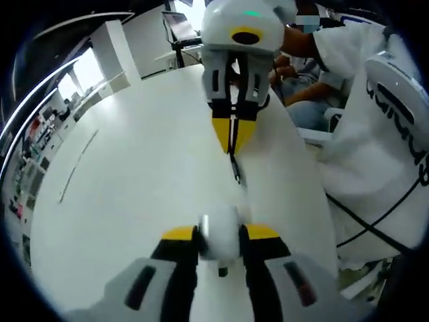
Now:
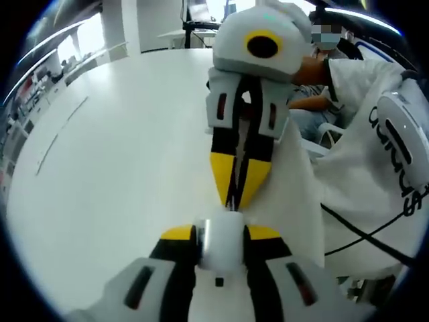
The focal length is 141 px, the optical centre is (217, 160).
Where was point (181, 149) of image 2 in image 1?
[184, 159]
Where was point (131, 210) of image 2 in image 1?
[145, 216]
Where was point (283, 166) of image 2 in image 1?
[280, 158]
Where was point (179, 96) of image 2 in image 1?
[179, 113]
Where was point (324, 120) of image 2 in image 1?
[328, 106]
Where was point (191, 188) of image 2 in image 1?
[194, 190]
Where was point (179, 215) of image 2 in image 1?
[185, 214]
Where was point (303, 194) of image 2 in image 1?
[304, 181]
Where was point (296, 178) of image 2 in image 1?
[294, 167]
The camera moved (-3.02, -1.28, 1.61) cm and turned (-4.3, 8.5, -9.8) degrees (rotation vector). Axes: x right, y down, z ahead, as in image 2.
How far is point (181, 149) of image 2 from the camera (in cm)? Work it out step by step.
Match in image 1: (184, 159)
Lens distortion: small
With the camera's turn undone = (184, 159) rotated by (4.3, -8.5, 9.8) degrees = (162, 140)
Parallax in x = 162 − 181 = -19 px
Pixels from centre = 162 − 217 = -55 px
Depth = (focal length × move right − pixels from centre × move ahead) / parallax = (141 × (-3.02) − (-55) × 1.61) / (-19) = (-425.82 − (-88.55)) / (-19) = -337.27 / (-19) = 17.8 cm
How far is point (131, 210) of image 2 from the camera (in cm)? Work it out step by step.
Match in image 1: (145, 216)
Lens distortion: too large to triangulate
Estimated depth ≈ 12.9 cm
